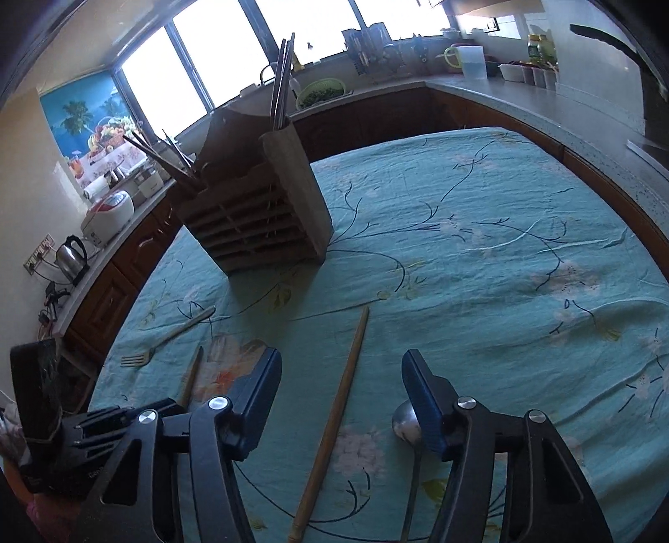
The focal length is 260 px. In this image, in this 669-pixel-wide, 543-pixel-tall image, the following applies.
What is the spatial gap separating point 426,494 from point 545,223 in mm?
257

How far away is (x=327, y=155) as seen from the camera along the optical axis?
1.191 meters

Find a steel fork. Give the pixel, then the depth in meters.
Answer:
(167, 338), 0.273 meters

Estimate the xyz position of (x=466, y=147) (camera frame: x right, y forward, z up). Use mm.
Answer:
(212, 346, 231)

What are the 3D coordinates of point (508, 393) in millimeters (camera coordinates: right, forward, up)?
(103, 122, -66)

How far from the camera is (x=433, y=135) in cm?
40.0

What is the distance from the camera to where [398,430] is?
0.130 metres

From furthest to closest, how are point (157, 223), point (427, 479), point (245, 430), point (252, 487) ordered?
point (157, 223)
point (252, 487)
point (427, 479)
point (245, 430)

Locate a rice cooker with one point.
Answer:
[111,213]

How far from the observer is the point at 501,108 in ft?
1.235

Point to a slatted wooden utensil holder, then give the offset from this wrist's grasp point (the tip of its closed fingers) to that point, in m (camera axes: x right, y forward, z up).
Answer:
(259,217), offset (-0.078, 0.103, 0.102)

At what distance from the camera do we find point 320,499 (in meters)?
0.117

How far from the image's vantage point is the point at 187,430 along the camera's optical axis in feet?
0.206

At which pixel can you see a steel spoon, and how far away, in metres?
(408, 422), 0.130 metres

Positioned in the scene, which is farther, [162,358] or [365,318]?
[162,358]

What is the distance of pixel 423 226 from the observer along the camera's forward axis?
0.820ft

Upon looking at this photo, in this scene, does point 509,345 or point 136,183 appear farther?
point 136,183

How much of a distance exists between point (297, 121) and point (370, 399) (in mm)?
1279

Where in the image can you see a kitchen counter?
(523, 100)

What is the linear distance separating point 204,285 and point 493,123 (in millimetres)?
711

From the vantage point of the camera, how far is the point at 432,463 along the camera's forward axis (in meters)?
0.113

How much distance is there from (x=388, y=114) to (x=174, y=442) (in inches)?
52.18
